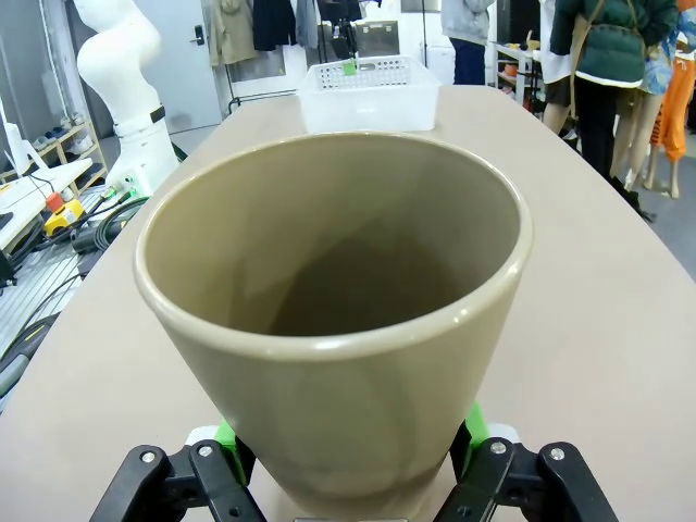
Prompt: Pick the nearer of the basket at pixel <370, 92> and the surface at <328, 317>.
Response: surface at <328, 317>

Prompt: Could you estimate how far the surface at <212, 128> is from the camera? Use metres. Round it. Number only.
Response: 3.5

Prompt: Find the depth of the surface at <103, 119>. Use metres. Round it. Number only.
Response: 3.8

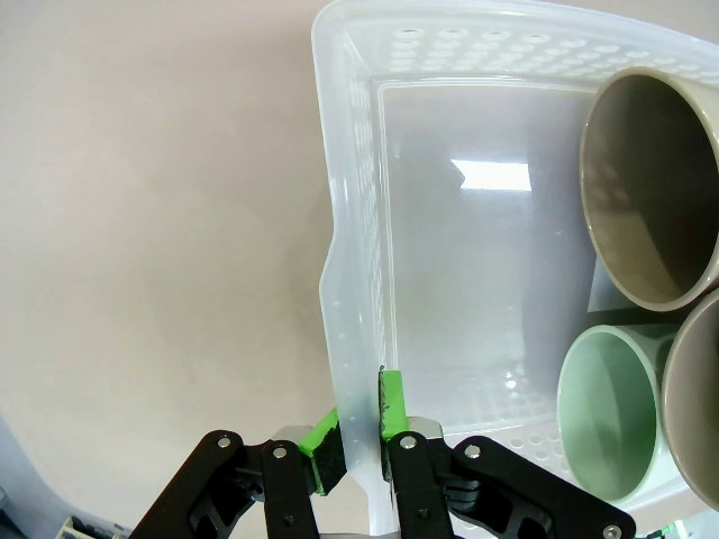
Prompt: Pick the nearer of the tan cup at pixel <652, 191> and the surface at <54, 502>.
Response: tan cup at pixel <652, 191>

Prompt: Could you estimate how far the mint cup at pixel <607, 410> is from the camera? Use metres. Round it. Number only.
Response: 0.2

Prompt: Find the depth of the surface at <544, 444>. Use metres. Round it. Number only.
Response: 0.2

